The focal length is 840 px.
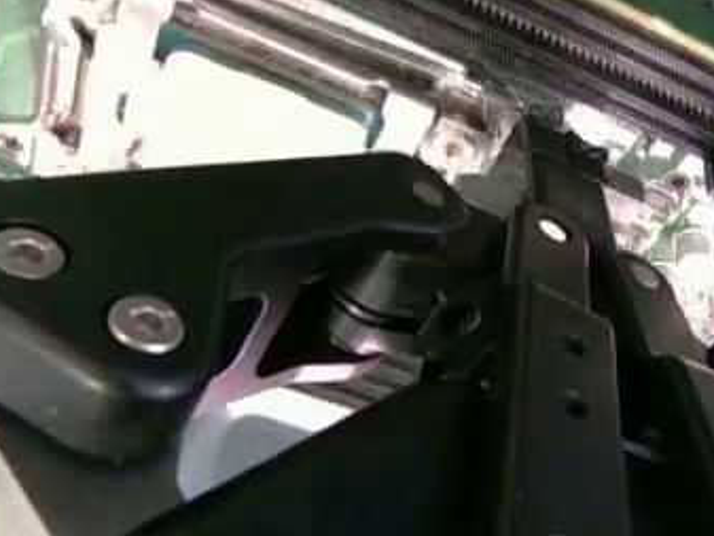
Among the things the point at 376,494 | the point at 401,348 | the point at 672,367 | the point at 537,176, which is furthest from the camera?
the point at 537,176

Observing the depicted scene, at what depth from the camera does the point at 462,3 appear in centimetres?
13.7

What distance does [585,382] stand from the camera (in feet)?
0.276

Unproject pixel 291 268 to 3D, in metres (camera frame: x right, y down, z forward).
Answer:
(-0.007, 0.000, 0.098)

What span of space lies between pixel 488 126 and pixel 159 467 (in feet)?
0.311

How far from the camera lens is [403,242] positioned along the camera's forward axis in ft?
0.356

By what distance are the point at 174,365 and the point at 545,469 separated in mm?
33

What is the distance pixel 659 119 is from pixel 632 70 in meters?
0.011

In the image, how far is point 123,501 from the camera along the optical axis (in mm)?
74

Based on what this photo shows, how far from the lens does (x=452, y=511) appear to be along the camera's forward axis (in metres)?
0.074

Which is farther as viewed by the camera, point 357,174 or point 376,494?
point 357,174

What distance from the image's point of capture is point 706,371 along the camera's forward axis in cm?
9.4

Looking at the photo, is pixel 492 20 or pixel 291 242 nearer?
pixel 291 242

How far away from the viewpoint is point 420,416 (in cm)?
8.2

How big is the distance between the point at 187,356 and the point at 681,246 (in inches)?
4.84

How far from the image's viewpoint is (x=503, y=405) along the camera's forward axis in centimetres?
7.9

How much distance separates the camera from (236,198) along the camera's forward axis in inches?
3.81

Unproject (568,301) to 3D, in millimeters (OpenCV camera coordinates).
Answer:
(25, 4, 97)

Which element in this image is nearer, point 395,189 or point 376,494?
point 376,494

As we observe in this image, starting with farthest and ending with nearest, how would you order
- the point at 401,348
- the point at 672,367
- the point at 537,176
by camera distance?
1. the point at 537,176
2. the point at 401,348
3. the point at 672,367

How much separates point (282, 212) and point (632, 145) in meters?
0.086

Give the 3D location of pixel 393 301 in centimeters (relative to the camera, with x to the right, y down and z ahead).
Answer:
(0.5, 0.4, 11.2)

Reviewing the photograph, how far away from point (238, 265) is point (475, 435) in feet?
0.098
